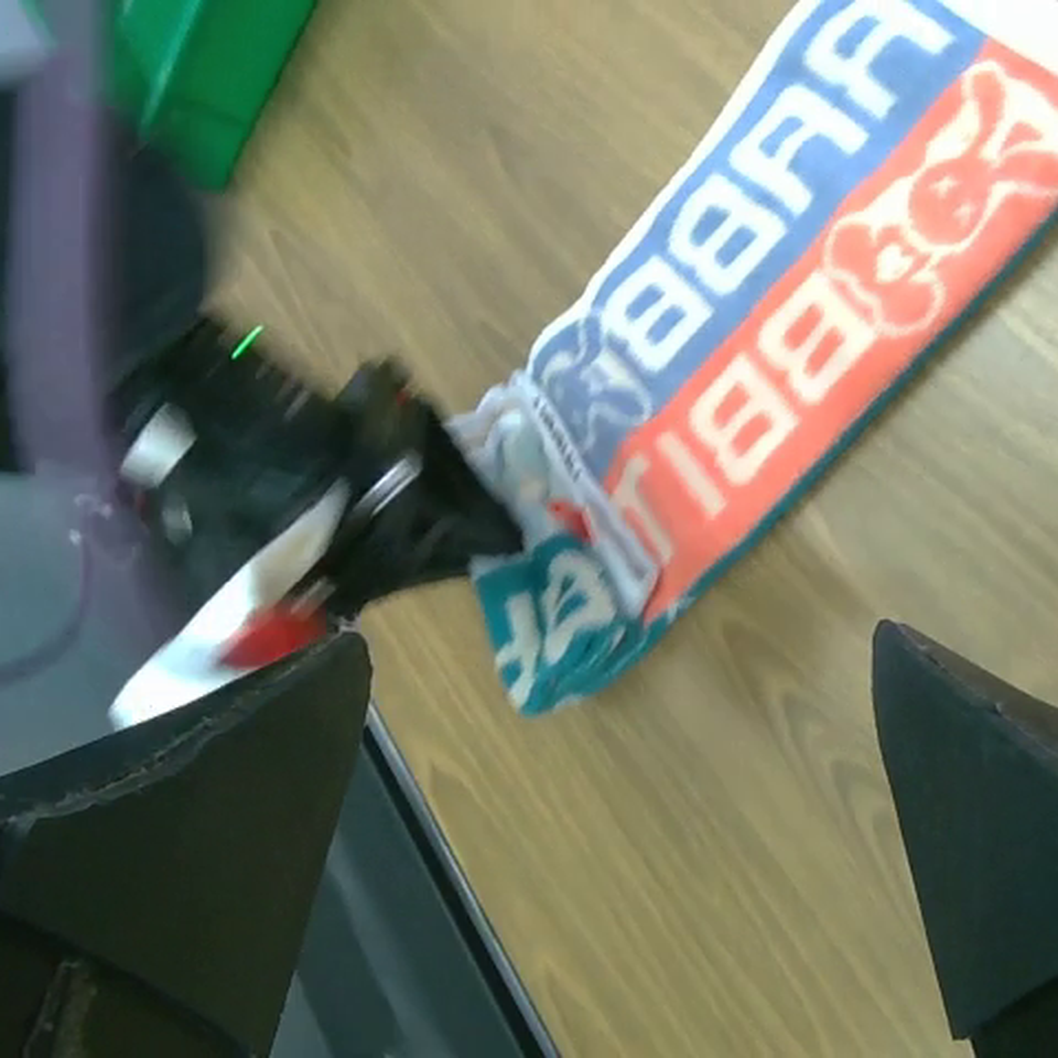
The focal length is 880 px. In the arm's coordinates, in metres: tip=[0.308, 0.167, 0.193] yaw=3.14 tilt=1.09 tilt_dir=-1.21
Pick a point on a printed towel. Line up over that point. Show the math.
Printed towel: at (900, 142)
Spot straight below the gripper: (919, 634)
Error right in the image ≈ 0.006 m (measured in the arm's xy plane; from this camera angle, the point appears left of the landing spot)
Error up in the image ≈ 0.162 m
Image right, in the arm's axes = (cos(yaw), sin(yaw)) = (cos(3.14), sin(3.14)) = (-1.000, 0.002)
Image up, in the arm's axes = (-sin(yaw), cos(yaw)) = (-0.002, -1.000)
Move = error right × image right + error up × image up = 0.006 × (-1.000, 0.002) + 0.162 × (-0.002, -1.000) = (-0.006, -0.162) m
Target = tip + move = (0.308, 0.167) + (-0.006, -0.162) = (0.302, 0.005) m
Distance to move = √((-0.006)² + (-0.162)²) = 0.162 m
Lined up before the move (within 0.02 m)? 0.162 ≥ 0.02, so no
